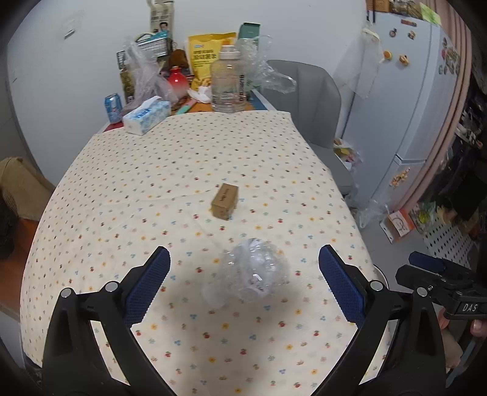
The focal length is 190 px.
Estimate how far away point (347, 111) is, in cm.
109.7
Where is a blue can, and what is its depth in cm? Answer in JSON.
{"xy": [113, 106], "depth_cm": 50.2}
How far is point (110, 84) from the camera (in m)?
0.720
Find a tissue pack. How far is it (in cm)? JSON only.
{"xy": [146, 114], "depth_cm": 44.8}
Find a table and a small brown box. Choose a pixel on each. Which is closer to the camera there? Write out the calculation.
Table: pixel (121, 189), depth ≈ 32.0 cm
Small brown box: pixel (224, 201), depth ≈ 26.7 cm
Comparison: 26.7 < 32.0
Closer: small brown box
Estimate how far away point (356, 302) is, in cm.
6.0
